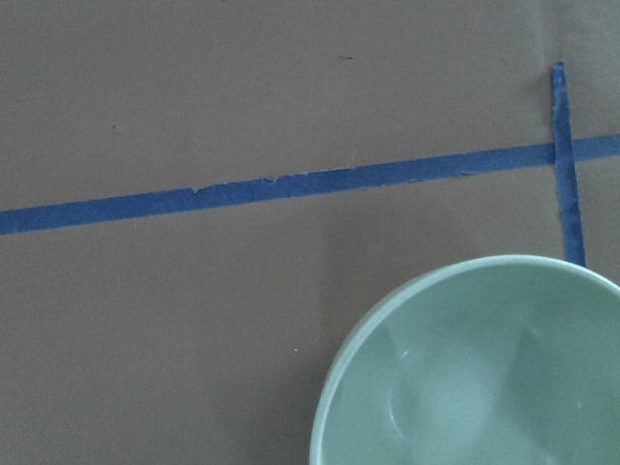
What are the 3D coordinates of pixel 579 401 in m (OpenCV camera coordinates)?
(0.112, 0.071, 0.193)

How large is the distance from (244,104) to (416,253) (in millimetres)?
100

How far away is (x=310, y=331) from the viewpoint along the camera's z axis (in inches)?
8.07

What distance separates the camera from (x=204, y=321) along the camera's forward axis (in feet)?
0.659

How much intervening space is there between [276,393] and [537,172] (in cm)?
15.4

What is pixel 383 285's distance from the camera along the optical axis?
20.7cm

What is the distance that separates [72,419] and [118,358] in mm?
33

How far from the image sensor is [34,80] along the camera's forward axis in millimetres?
191

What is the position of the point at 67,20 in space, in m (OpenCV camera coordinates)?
(-0.100, -0.087, 0.191)

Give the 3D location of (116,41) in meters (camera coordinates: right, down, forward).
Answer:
(-0.080, -0.079, 0.193)

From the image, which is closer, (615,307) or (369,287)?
(615,307)

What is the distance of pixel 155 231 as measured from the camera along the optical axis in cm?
19.8

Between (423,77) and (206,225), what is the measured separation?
4.53 inches

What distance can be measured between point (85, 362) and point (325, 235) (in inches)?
4.57

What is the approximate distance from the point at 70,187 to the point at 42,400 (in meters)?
0.091

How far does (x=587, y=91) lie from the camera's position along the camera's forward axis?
0.694 feet

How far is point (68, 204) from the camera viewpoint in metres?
0.194

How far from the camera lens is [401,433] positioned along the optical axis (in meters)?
0.202

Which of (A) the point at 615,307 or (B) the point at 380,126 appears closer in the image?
(A) the point at 615,307

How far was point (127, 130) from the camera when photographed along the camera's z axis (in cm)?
19.5
